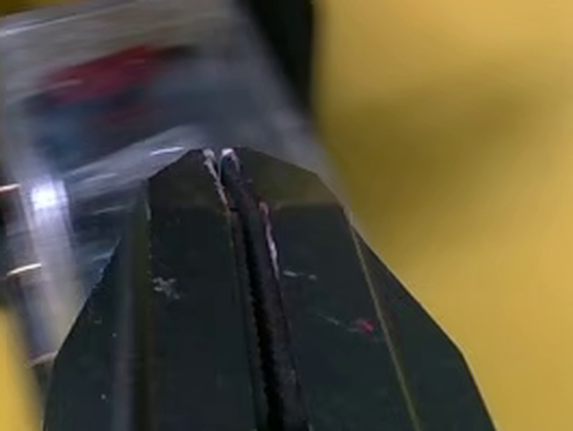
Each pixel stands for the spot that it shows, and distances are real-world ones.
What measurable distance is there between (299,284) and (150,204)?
0.016 metres

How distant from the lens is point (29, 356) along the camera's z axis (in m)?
0.137

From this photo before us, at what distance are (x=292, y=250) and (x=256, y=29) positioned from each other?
3.94 inches

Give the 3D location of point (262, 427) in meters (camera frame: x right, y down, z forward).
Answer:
(-0.002, 0.014, 0.062)

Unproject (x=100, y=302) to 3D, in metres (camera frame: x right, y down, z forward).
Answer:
(-0.016, 0.007, 0.073)

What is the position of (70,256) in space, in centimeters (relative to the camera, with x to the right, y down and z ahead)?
(-3.2, 0.6, 12.3)

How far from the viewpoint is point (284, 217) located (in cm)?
7.7

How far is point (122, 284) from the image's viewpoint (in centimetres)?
7.3

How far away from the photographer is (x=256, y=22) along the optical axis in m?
0.165

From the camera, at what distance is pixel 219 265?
0.072m

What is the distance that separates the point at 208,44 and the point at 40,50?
0.028m

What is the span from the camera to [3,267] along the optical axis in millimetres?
138

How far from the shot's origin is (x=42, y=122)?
13.0 centimetres

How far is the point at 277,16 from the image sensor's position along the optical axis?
161 millimetres

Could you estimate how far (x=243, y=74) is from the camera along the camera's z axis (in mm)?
142
